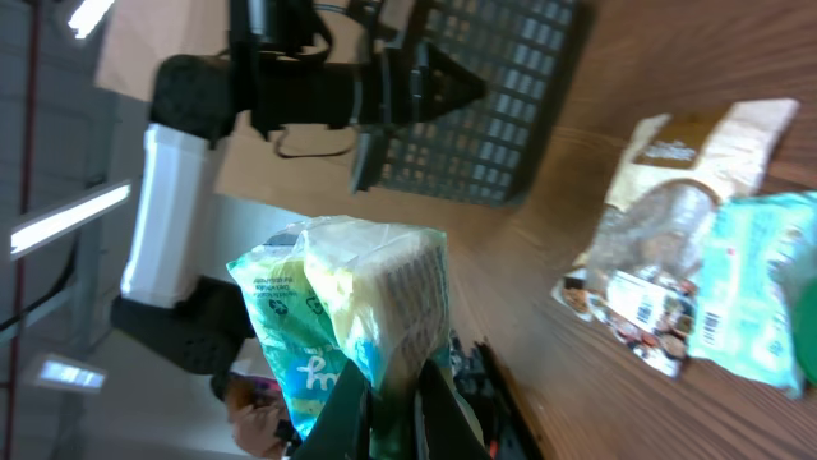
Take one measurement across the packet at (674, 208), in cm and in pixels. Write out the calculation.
Actual size ≈ 21.9 cm
Opposite edges: (617, 337), (720, 108)
Size in the image = √((720 - 617)² + (337 - 108)²) = 251 px
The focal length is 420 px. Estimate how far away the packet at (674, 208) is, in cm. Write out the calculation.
Distance = focal length × actual size / size in the image = 420 × 21.9 / 251 = 36.6 cm
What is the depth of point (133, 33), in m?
0.84
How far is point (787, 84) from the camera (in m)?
0.31
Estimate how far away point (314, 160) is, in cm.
95.2
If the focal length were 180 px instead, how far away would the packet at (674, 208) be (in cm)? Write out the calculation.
Distance = focal length × actual size / size in the image = 180 × 21.9 / 251 = 15.7 cm
